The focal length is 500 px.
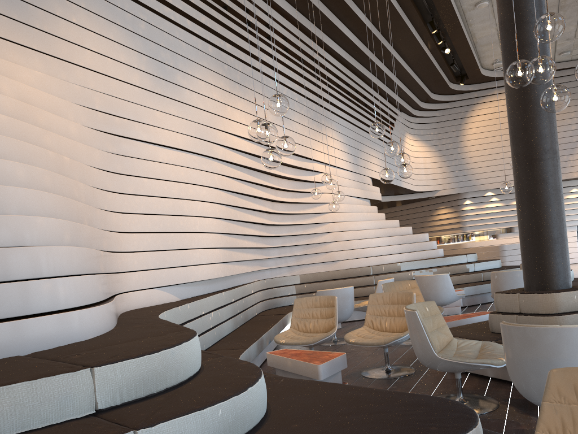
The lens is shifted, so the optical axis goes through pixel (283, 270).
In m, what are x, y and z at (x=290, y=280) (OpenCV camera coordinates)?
(0.14, 0.17, 9.04)

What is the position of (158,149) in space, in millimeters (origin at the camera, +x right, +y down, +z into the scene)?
(-1275, -1238, 5081)

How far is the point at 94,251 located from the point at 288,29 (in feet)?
21.1

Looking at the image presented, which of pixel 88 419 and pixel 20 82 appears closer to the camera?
pixel 88 419

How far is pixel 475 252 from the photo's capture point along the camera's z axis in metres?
16.5

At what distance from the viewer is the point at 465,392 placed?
13.2ft

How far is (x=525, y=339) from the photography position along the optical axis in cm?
253

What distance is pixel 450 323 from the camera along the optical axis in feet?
17.4

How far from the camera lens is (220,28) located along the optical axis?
20.7 feet

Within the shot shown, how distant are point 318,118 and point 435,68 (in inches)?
232

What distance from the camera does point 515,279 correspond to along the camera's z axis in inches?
250

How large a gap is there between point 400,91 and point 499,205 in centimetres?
545

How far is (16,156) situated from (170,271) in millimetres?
2144

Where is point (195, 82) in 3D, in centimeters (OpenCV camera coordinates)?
(-101, -217, 574)

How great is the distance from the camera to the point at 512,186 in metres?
6.99

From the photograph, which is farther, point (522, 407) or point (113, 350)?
point (522, 407)

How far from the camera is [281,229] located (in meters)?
8.56

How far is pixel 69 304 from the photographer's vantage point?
2686mm

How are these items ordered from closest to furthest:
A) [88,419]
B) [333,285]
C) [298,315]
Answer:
[88,419]
[298,315]
[333,285]

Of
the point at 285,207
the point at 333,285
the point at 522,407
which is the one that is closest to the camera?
the point at 522,407

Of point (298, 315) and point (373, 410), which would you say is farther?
point (298, 315)

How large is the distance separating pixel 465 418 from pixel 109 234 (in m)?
3.28

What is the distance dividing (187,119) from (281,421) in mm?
4324
